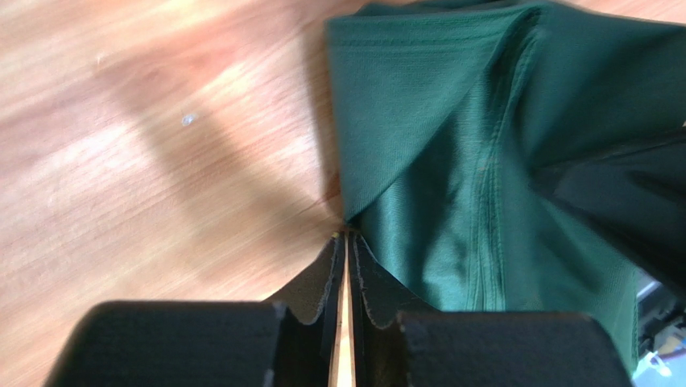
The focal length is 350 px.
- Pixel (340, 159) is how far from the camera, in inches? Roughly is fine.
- 5 inches
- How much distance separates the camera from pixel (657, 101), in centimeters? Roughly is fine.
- 12 centimeters
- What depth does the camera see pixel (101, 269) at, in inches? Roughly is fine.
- 5 inches
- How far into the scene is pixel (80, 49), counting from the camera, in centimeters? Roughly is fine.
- 10 centimeters
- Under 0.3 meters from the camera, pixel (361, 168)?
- yes
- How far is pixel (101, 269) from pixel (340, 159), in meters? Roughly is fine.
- 0.09 meters
